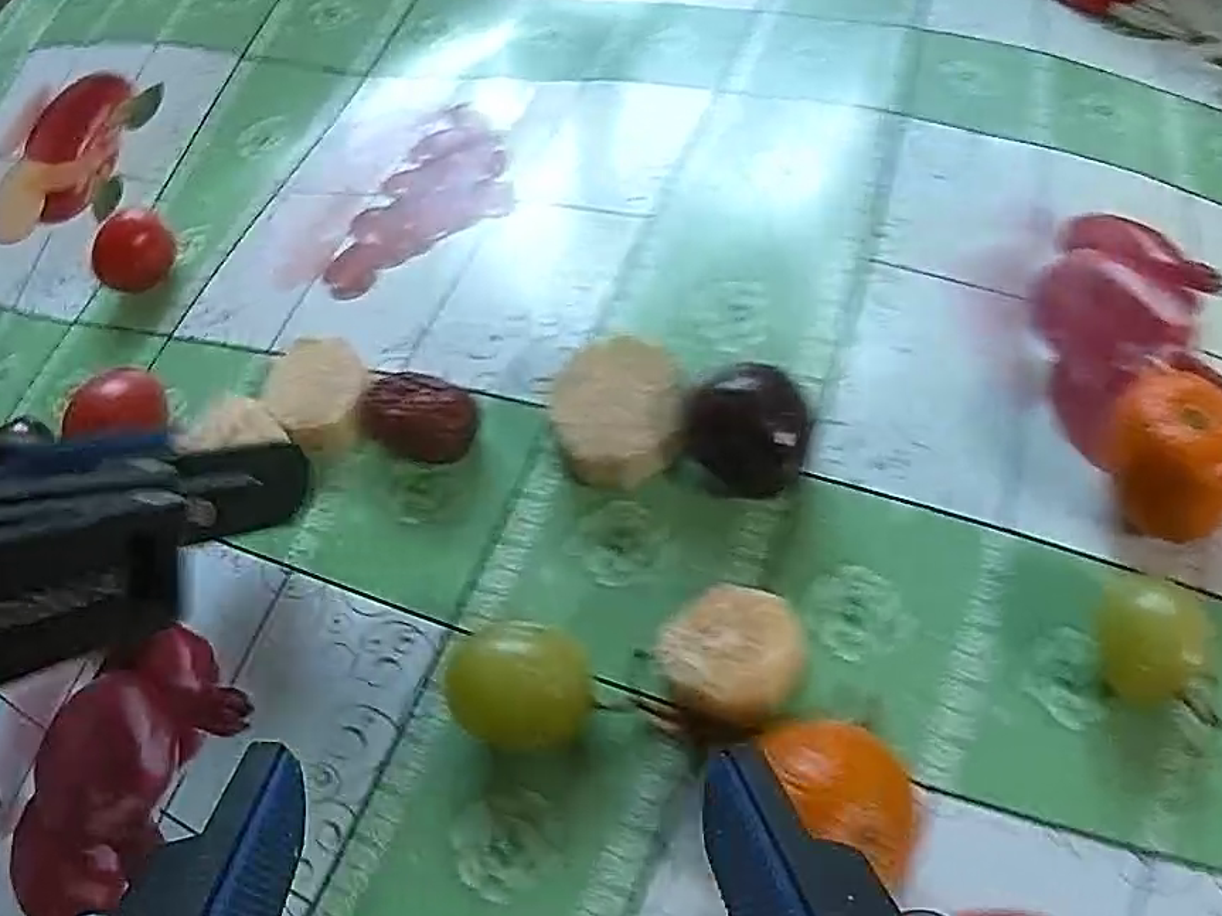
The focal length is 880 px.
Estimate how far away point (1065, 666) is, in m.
0.147
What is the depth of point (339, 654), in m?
0.197
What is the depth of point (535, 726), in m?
0.159
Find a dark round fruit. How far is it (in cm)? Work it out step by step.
Pixel: (745, 415)
Edges: (748, 363), (748, 497)
Apparent size = 497 - 363 = 134 px
Real size: about 2.8 cm
Depth = focal length * real size / apparent size = 880 * 2.8 / 134 = 18.4 cm
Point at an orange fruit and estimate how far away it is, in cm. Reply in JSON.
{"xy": [1177, 453], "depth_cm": 13.2}
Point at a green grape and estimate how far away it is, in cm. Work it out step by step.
Pixel: (517, 684)
Edges: (443, 685), (591, 685)
Apparent size = 591 - 443 = 148 px
Real size: about 2.8 cm
Depth = focal length * real size / apparent size = 880 * 2.8 / 148 = 16.6 cm
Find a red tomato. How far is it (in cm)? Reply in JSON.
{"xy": [123, 397], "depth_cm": 22.8}
